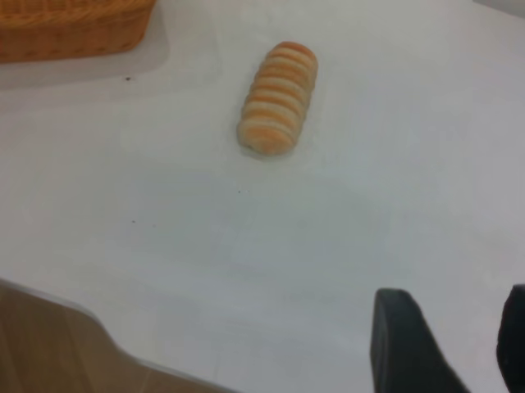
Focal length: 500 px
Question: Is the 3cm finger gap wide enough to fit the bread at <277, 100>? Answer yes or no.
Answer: no

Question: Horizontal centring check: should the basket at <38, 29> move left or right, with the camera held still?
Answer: right

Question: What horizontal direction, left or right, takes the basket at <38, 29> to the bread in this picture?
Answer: right

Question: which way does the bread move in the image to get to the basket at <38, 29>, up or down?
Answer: up

